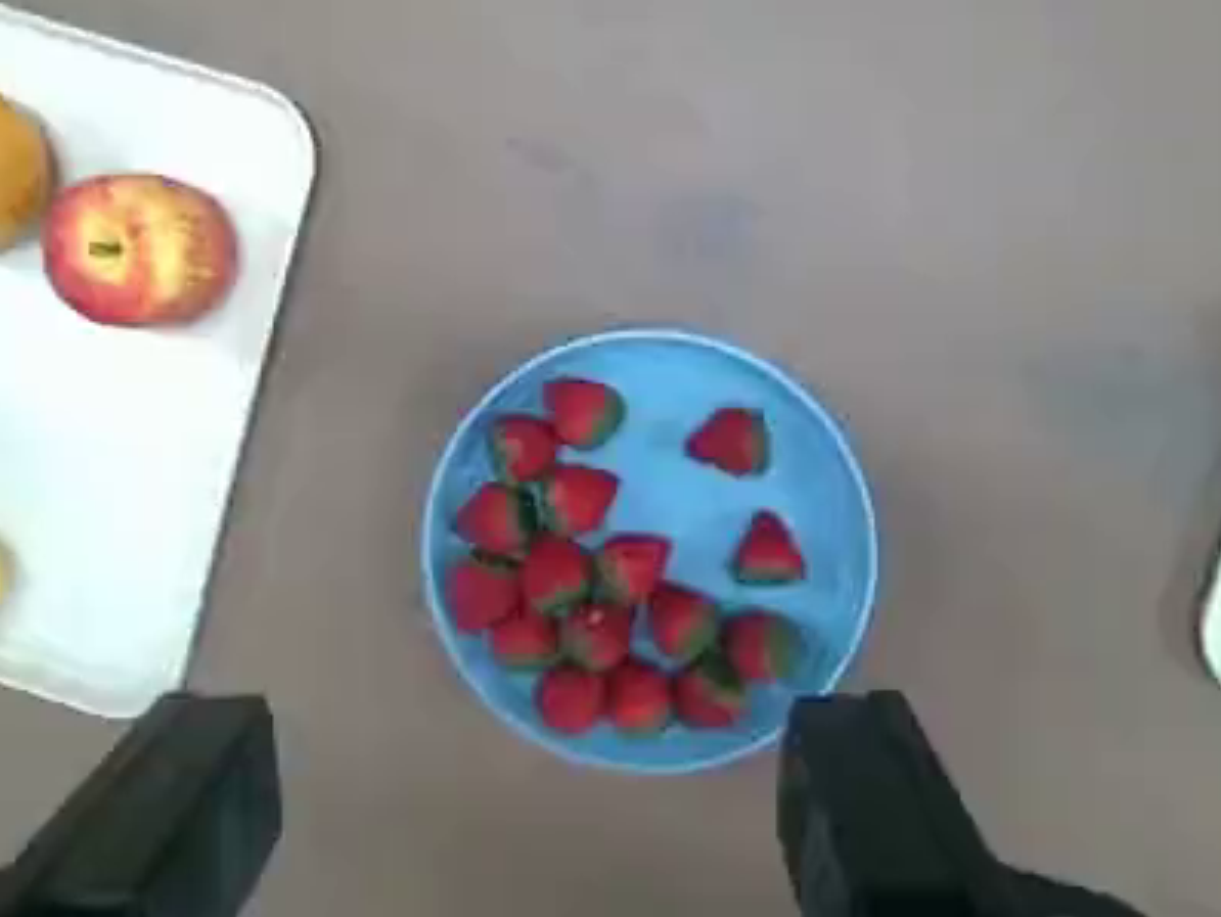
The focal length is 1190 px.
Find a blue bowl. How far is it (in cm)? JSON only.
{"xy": [670, 372], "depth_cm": 52.7}
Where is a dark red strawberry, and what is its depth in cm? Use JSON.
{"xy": [765, 556], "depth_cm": 50.8}
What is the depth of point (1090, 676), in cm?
53.3
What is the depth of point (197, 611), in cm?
56.1
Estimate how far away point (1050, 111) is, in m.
0.509
